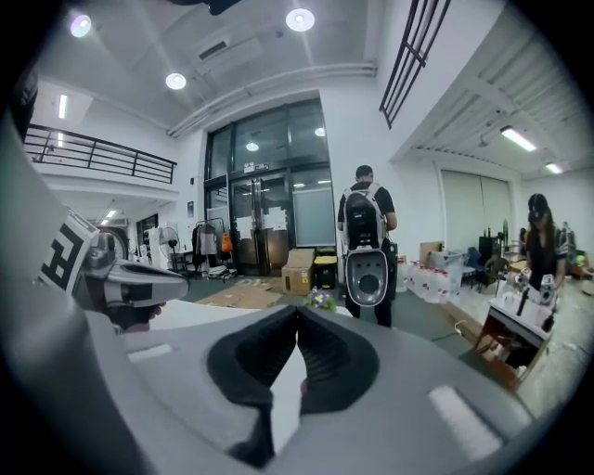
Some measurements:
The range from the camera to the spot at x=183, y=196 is 3.38 meters.
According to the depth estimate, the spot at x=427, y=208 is 2.14 meters from the camera.
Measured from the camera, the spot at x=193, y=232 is 3.01 meters away.
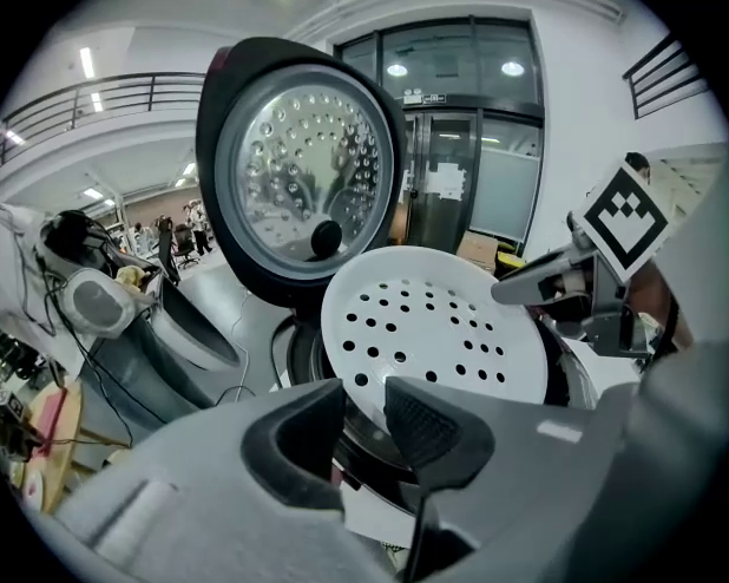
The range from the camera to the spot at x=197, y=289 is 2.12 meters.
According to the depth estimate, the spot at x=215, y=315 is 1.63 meters from the camera.
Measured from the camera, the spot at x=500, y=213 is 2.13 meters away.
